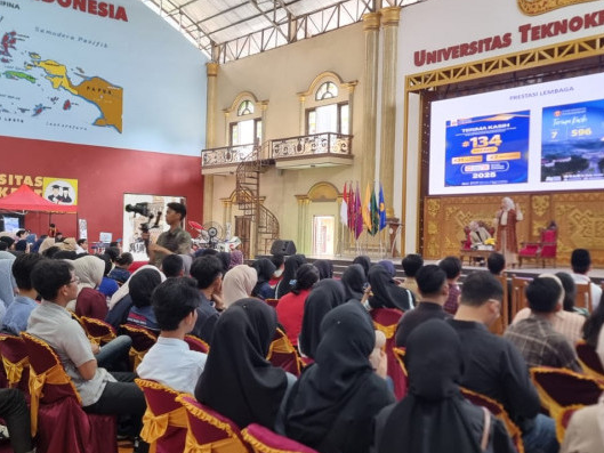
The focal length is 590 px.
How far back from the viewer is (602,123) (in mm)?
9383

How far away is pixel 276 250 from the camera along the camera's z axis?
7210 mm

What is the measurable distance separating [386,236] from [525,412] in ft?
34.3

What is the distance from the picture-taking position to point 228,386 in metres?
1.96

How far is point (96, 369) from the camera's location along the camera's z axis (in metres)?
2.90

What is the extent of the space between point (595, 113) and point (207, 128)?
38.0 ft

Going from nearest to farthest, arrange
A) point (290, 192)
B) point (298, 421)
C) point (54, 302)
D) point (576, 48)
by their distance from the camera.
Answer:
point (298, 421) → point (54, 302) → point (576, 48) → point (290, 192)

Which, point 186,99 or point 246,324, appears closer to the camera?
point 246,324

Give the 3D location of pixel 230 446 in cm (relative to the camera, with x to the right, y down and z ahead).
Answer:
(-23, 72, 192)

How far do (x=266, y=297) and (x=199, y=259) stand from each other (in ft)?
4.26

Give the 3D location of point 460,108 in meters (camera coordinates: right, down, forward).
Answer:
(3.12, -2.31, 11.43)

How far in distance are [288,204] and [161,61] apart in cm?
577

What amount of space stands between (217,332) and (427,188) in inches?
420

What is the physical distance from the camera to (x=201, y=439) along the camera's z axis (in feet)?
6.53

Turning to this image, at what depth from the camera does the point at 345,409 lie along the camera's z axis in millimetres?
1728

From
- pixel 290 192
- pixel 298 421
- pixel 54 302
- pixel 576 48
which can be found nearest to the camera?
pixel 298 421

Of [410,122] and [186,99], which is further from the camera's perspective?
[186,99]

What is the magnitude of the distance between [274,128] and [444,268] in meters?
12.3

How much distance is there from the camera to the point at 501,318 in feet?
21.6

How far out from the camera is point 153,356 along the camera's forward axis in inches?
97.1

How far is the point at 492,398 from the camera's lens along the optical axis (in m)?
2.10

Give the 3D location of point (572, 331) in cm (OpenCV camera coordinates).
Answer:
(138, 54, 294)

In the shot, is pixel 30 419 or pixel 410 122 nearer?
pixel 30 419
